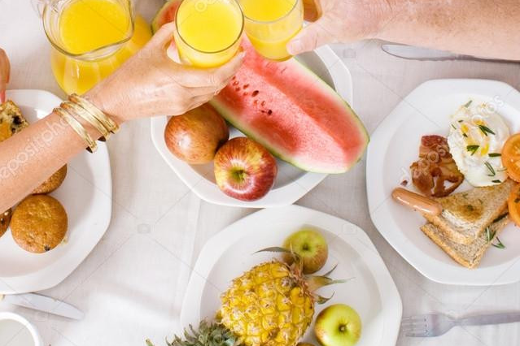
Question: How far is the spot at pixel 182,265 from me, looking through this camera?
Answer: Roughly 1.36 m

Question: i need the depth for the pineapple
Answer: Roughly 1.27 m

Question: What's the distance to the dinner fork at 450,321 from the camera position?
Answer: Roughly 1.31 m

Question: What's the distance to the white plate at 406,149 from the camera position?
Answer: Roughly 1.38 m

Question: Quick one: depth of the watermelon slice at 287,110?
Answer: Roughly 1.37 m

Question: What distance separates the butter knife at 10,297 from the camera?
Answer: Roughly 1.34 m

